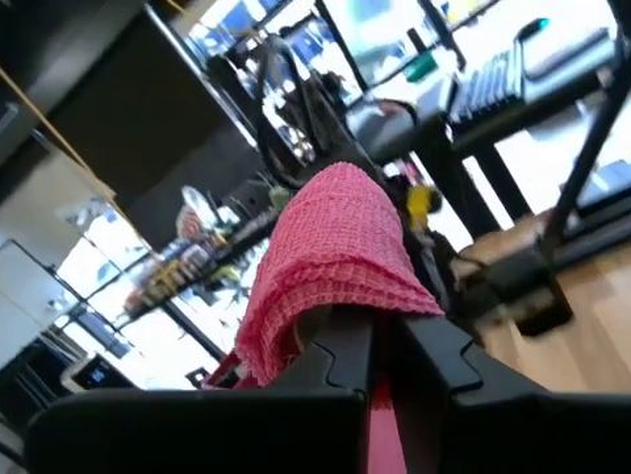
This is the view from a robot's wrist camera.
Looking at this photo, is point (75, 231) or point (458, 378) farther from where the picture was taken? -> point (75, 231)
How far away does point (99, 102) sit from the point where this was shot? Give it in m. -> 3.46
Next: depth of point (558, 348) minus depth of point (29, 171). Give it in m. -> -3.38
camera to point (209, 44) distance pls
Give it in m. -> 3.26
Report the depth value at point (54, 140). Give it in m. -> 3.69
